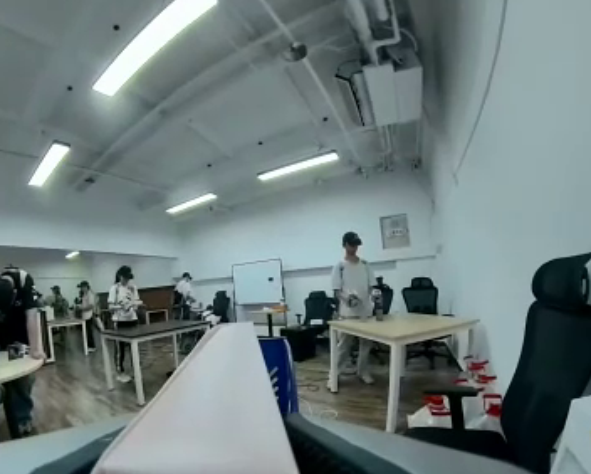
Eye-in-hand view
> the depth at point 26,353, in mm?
1030 millimeters
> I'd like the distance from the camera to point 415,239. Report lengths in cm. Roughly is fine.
444 centimeters
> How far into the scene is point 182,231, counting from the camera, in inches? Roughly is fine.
254 inches
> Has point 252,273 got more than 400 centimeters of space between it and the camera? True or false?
True
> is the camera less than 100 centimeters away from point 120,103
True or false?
False
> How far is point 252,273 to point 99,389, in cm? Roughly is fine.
369 centimeters
